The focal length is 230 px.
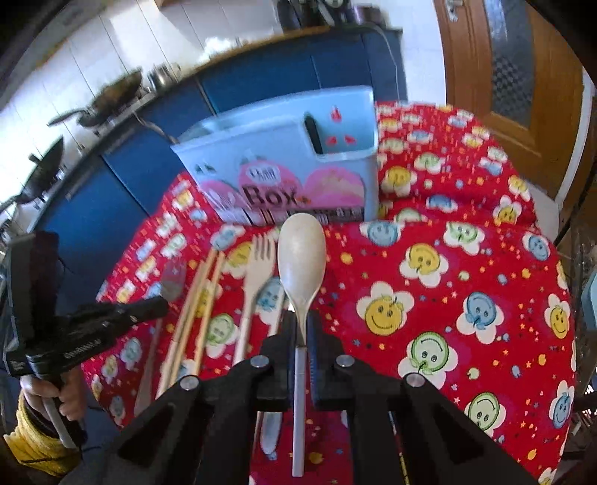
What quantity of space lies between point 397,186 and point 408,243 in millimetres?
82

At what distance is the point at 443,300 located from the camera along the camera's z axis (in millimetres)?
136

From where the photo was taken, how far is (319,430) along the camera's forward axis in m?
0.111

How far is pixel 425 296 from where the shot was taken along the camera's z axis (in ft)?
0.468

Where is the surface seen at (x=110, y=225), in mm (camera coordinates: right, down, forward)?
(-634, -114, 567)

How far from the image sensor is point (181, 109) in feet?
1.749

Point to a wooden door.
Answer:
[504,75]

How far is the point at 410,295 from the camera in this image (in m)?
0.146

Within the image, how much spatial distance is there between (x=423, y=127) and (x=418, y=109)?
87mm

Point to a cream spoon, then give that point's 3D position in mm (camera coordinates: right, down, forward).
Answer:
(301,257), at (1, -1, 132)

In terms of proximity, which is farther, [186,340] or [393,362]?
[186,340]

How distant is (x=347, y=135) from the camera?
0.623 feet

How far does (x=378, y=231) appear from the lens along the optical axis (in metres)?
0.188

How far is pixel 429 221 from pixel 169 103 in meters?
0.747

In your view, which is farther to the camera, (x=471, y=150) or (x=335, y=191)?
(x=471, y=150)

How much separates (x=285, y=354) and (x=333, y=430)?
0.075 m

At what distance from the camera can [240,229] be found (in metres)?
0.241

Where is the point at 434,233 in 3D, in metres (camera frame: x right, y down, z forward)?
(0.114, -0.021, 0.168)

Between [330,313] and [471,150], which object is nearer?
[330,313]

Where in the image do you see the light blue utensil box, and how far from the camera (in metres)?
(284,164), 0.168 metres
